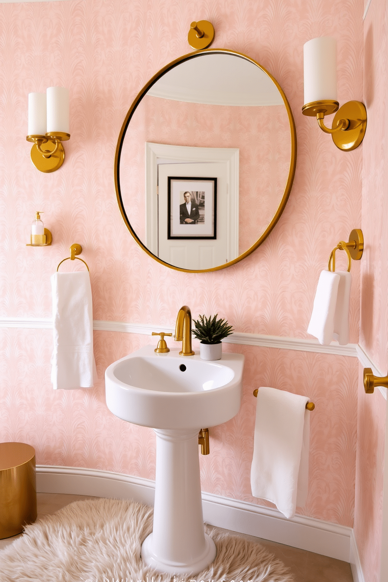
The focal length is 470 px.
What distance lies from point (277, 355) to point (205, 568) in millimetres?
838

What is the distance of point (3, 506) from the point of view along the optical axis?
1.99 metres

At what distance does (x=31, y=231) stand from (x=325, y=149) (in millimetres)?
1390

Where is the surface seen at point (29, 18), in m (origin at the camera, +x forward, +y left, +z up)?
(2.21, 0.78, 1.29)

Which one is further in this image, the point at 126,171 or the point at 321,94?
the point at 126,171

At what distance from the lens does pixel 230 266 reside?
6.48ft

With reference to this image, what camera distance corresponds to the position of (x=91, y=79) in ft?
7.11

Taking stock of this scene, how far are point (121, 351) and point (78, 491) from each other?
761 millimetres

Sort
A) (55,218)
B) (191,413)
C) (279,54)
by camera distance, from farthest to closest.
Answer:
1. (55,218)
2. (279,54)
3. (191,413)

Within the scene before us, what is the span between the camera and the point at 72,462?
2.37 m

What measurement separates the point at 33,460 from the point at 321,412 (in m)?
1.28

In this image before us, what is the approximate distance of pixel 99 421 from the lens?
7.58 feet

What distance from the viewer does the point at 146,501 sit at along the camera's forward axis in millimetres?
2231

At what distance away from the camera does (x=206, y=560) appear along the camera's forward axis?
1759 millimetres

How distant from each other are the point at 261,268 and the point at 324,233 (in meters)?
0.29

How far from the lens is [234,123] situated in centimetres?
188

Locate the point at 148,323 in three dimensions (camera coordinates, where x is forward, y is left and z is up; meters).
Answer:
(2.16, 0.21, -0.15)

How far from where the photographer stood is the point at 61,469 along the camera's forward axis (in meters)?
2.38

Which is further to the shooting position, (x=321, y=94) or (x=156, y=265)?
(x=156, y=265)

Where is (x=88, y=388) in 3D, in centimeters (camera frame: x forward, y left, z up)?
(231, 52, -48)

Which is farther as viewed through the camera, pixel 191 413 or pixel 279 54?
pixel 279 54

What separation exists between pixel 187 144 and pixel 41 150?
2.31ft

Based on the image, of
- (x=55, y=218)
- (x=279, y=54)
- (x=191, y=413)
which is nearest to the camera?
(x=191, y=413)
